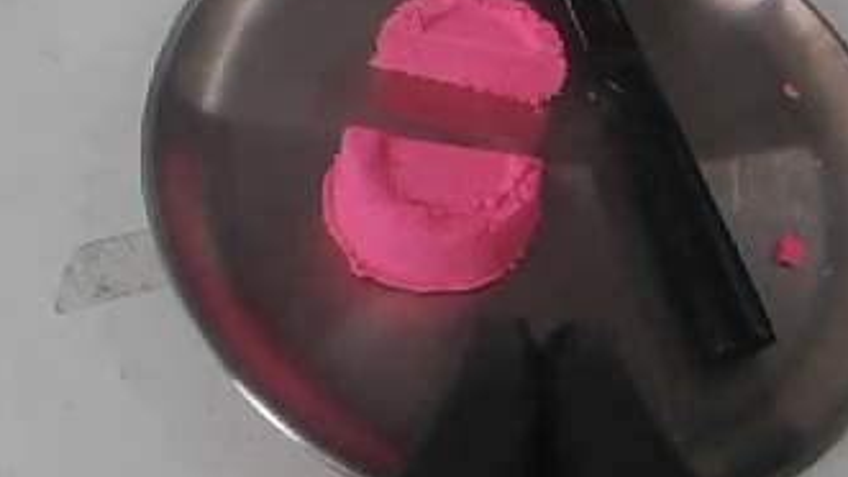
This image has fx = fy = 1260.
How far must I translate sideways so my jaws align with the knife? -> 38 mm to the right
the depth at the plate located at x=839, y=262? -> about 430 mm
Along the approach direction, how far is the knife past the fingertips? -> about 316 mm
